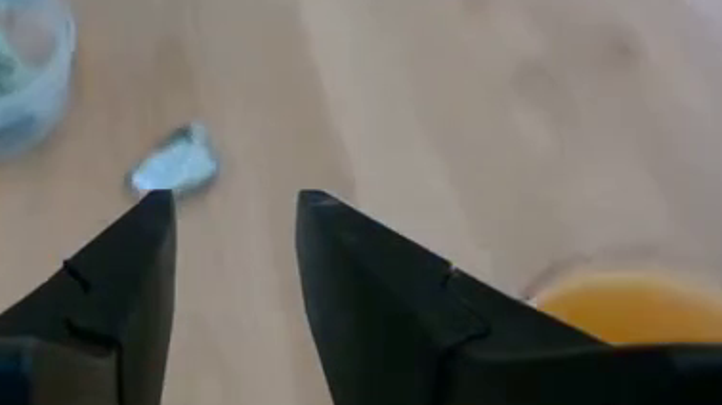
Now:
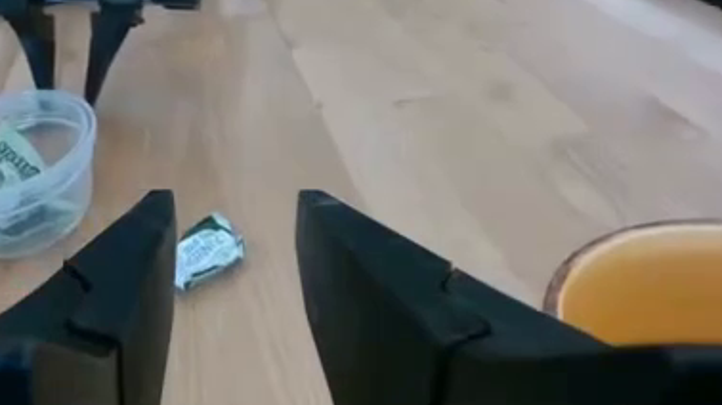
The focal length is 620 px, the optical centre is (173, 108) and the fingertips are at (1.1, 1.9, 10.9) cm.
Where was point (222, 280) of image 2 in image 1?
[195, 196]
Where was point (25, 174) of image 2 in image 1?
[0, 78]
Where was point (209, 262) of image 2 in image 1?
[183, 174]
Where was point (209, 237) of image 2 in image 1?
[184, 148]
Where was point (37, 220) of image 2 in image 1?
[14, 127]
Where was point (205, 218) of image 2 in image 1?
[180, 128]
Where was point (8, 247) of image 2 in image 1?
out of view
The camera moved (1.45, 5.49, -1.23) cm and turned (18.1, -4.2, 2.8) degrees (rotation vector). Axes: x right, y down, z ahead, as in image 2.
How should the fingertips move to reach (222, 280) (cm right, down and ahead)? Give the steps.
Same point in image 1: (195, 196)
Lens distortion: small
With the camera's turn undone = (195, 196) rotated by (-18.1, 4.2, -2.8) degrees = (256, 411)
Shift in y = 411 - 280 = 131 px
Pixels from centre = 411 - 108 = 303 px
Depth = (focal length * move down - pixels from centre * move ahead) / shift = (620 * 5.49 - 303 * (-1.23)) / 131 = (3403.8 - (-372.69)) / 131 = 3776.49 / 131 = 28.8 cm
Right of the camera = (x - centre x) * depth / focal length = (222 - 173) * 28.8 / 620 = 2.3 cm
Down from the camera = (y - centre y) * depth / focal length = (280 - 108) * 28.8 / 620 = 8.0 cm
From the fingertips = (right, down, depth) - fingertips = (2.3, 8.0, 28.8) - (1.1, 1.9, 10.9) = (1.2, 6.1, 17.9) cm
Between the fingers? no
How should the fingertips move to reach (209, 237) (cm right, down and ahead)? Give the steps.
Same point in image 1: (184, 148)
Lens distortion: small
With the camera's turn undone = (184, 148) rotated by (-18.1, 4.2, -2.8) degrees = (240, 355)
Shift in y = 355 - 237 = 118 px
Pixels from centre = 355 - 108 = 247 px
Depth = (focal length * move down - pixels from centre * move ahead) / shift = (620 * 5.49 - 247 * (-1.23)) / 118 = (3403.8 - (-303.81)) / 118 = 3707.61 / 118 = 31.4 cm
Right of the camera = (x - centre x) * depth / focal length = (209 - 173) * 31.4 / 620 = 1.8 cm
Down from the camera = (y - centre y) * depth / focal length = (237 - 108) * 31.4 / 620 = 6.5 cm
From the fingertips = (right, down, depth) - fingertips = (1.8, 6.5, 31.4) - (1.1, 1.9, 10.9) = (0.7, 4.6, 20.5) cm
Between the fingers? no
